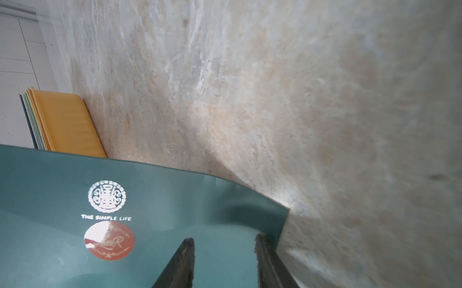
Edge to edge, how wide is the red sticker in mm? 34
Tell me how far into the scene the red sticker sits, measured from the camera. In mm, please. 115
